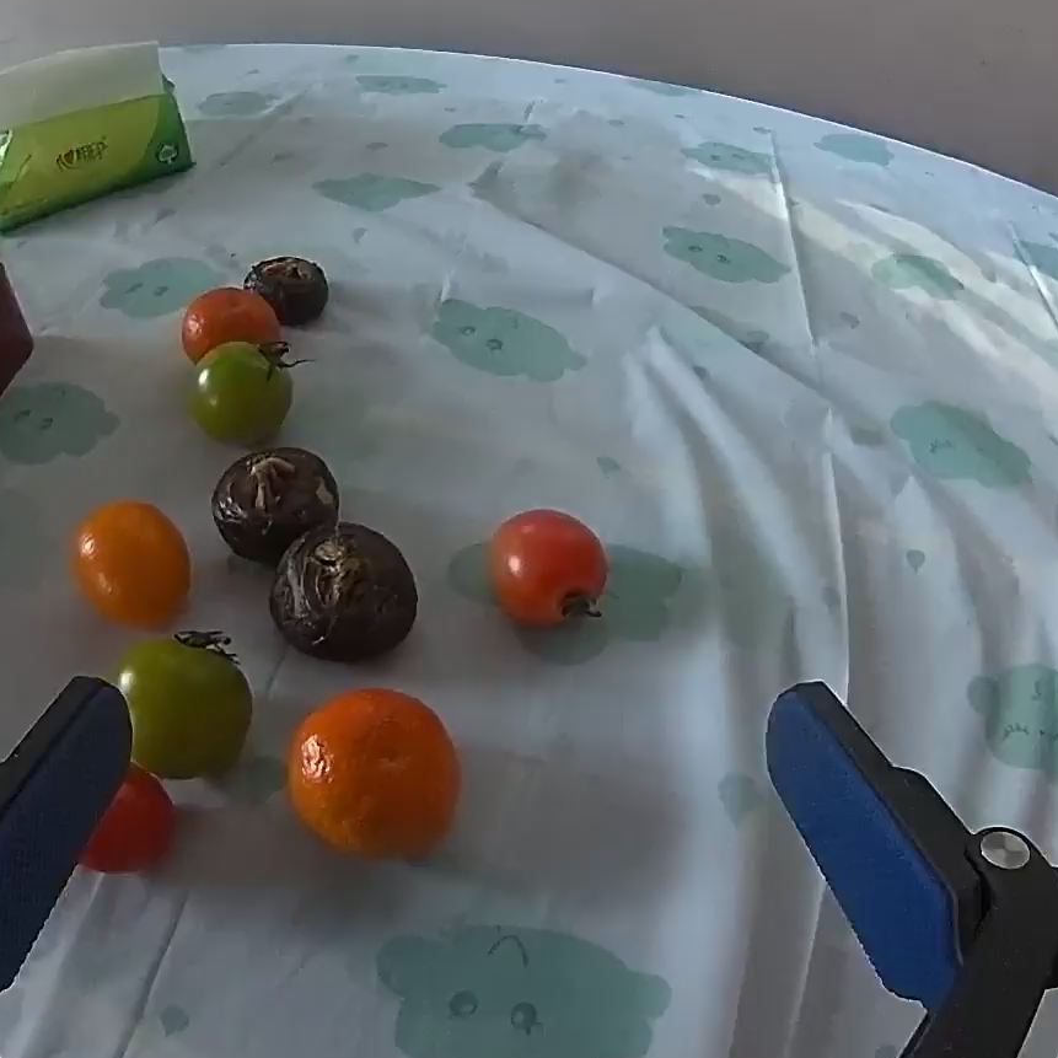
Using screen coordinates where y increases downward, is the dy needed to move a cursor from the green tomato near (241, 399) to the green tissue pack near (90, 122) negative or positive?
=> Negative.
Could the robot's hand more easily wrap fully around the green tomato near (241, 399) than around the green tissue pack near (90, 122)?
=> Yes.
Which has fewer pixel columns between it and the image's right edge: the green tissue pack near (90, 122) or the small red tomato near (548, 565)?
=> The small red tomato.
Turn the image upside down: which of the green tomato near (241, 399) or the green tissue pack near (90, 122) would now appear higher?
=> The green tomato.
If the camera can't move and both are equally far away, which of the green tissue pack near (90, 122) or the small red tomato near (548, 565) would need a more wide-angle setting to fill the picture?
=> The green tissue pack.
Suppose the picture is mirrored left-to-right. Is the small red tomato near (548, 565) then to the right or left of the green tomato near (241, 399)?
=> Left.
